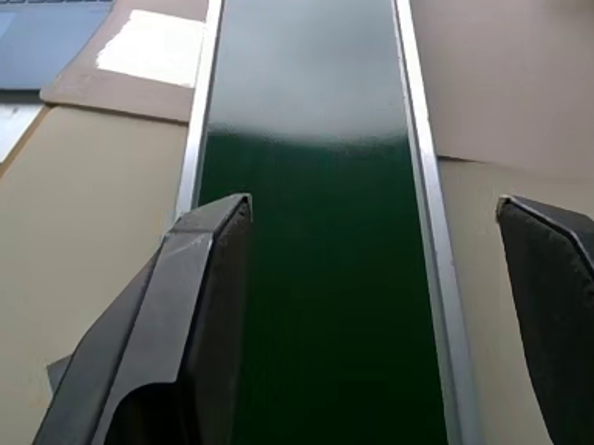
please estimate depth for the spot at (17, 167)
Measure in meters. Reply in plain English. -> Relative to the camera, the spot at (17, 167) sits at a depth of 0.329 m.
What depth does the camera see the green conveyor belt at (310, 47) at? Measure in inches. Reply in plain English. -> From the lens, the green conveyor belt at (310, 47) is about 10.3 in away.
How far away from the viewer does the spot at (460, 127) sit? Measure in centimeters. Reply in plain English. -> The spot at (460, 127) sits 31.2 cm from the camera.
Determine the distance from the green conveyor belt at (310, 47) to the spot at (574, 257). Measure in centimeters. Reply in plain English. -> The real-world distance between the green conveyor belt at (310, 47) and the spot at (574, 257) is approximately 20.6 cm.
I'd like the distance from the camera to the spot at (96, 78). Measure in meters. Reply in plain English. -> From the viewpoint of this photo, the spot at (96, 78) is 0.366 m away.
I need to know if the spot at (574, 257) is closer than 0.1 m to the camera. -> Yes
